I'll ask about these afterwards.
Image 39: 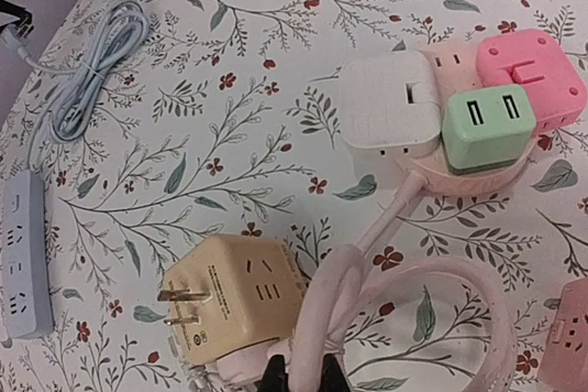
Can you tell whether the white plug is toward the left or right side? right
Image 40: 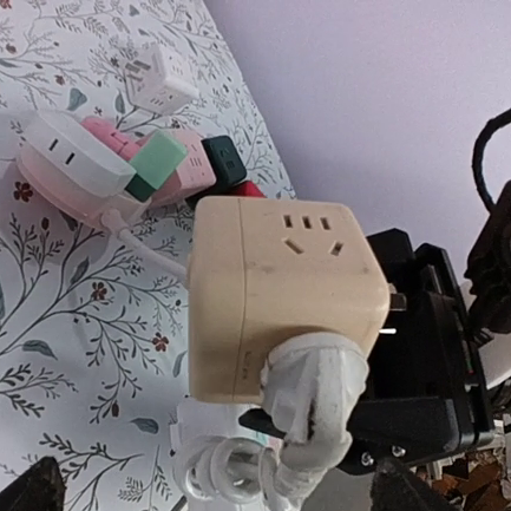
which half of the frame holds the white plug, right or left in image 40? left
